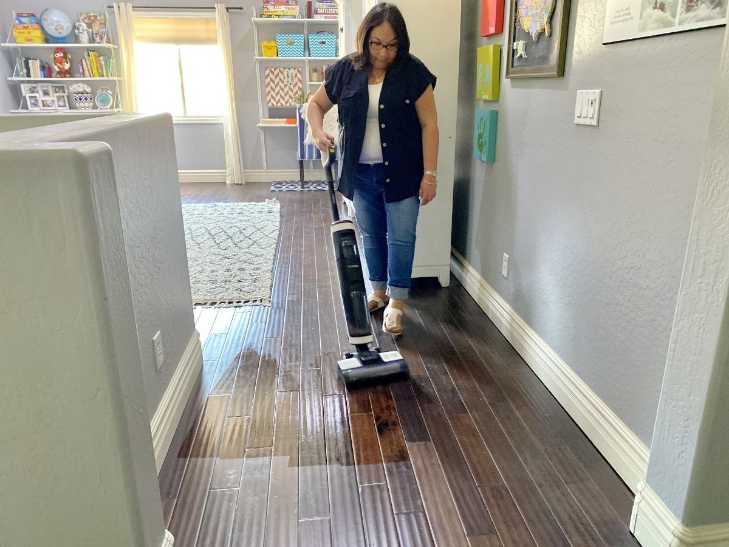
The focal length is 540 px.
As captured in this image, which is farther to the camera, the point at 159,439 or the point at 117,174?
the point at 159,439

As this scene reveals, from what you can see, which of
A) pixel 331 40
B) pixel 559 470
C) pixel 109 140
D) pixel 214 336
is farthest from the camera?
pixel 331 40

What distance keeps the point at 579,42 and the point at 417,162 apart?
0.81m

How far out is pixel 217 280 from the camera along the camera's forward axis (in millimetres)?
3271

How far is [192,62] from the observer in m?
6.64

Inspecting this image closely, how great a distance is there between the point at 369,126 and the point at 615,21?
104 centimetres

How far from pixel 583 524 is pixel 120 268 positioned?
132cm

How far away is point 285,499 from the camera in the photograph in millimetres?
1531

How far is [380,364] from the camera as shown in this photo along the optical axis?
7.11 ft

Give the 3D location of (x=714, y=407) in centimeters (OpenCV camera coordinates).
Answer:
(75, 29, 115)

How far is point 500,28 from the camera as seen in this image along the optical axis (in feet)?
8.14

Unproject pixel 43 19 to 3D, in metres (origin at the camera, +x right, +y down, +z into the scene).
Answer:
(-3.59, -2.85, 6.01)

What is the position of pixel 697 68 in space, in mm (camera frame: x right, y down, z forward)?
(783, -481, 1263)

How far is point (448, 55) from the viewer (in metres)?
2.86

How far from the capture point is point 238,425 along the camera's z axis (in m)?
1.88

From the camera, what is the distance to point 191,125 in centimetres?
670

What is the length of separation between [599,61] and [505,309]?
1.20 m

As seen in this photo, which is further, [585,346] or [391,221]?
[391,221]

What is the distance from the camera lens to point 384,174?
2.36m

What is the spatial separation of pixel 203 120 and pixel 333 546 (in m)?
6.20

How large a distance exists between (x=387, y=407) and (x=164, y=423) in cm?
77

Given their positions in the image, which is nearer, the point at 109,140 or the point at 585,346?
the point at 109,140

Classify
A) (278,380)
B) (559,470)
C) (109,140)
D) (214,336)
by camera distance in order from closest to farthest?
(109,140)
(559,470)
(278,380)
(214,336)
